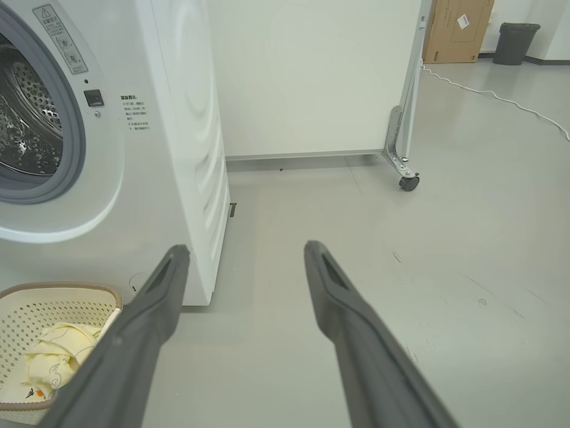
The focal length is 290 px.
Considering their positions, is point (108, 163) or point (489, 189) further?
point (489, 189)

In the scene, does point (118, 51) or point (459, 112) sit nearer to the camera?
point (118, 51)

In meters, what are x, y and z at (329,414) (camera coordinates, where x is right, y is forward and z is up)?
(0.070, 0.481, -0.320)

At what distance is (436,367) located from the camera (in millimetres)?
548

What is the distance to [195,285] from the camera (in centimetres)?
56.3

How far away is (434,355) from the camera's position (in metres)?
0.56

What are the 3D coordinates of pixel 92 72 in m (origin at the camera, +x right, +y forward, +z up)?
(-0.240, 0.341, 0.178)

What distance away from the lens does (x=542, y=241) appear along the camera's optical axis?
80.6 centimetres

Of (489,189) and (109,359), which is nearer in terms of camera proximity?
(109,359)

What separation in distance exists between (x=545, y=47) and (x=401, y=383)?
3445mm

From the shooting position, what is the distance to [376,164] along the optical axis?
116.6 cm

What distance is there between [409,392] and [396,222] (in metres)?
0.87

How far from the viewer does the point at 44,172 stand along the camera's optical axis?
46.8 centimetres

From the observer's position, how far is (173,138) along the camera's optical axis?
403 millimetres

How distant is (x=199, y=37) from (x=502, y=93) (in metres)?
1.96

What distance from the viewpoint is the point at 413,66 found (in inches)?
37.86

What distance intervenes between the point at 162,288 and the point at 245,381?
1.683 feet

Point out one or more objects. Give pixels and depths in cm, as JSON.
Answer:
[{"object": "warning sticker", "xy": [58, 39], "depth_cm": 31.6}]
